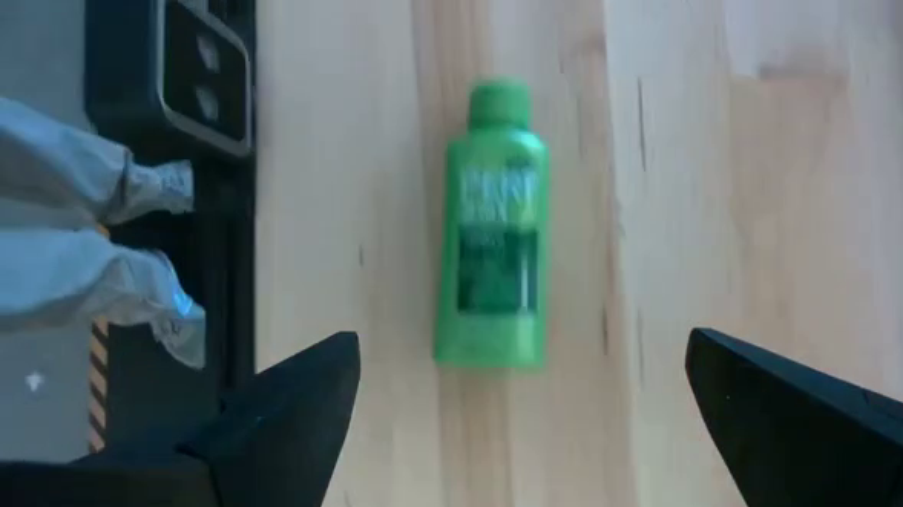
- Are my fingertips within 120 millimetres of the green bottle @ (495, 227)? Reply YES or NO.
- YES
